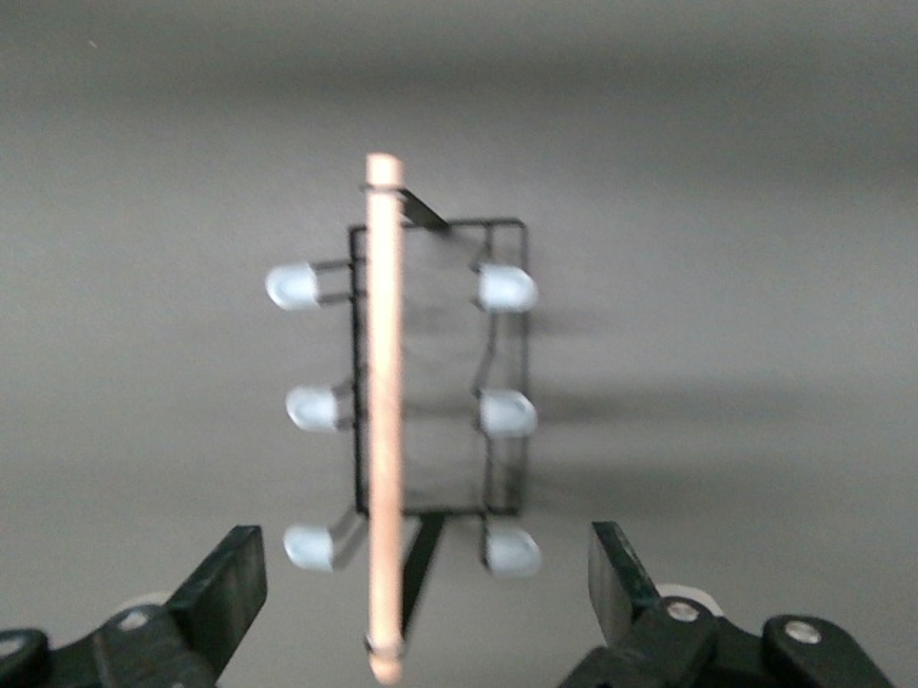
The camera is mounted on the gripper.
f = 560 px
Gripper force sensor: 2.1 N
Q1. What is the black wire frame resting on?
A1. A plain grey surface

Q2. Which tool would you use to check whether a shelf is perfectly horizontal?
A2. A spirit level

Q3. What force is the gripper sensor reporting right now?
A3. The gripper force sensor reads 2.1 N.

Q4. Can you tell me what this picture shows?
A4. A black wire rack with white-tipped prongs and a wooden rod attached sits on a plain grey surface, with two black gripper fingers at the bottom edge.

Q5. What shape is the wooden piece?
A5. It is a long, straight cylinder.

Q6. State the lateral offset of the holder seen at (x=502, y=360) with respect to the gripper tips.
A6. It comes to 1.6 in right.

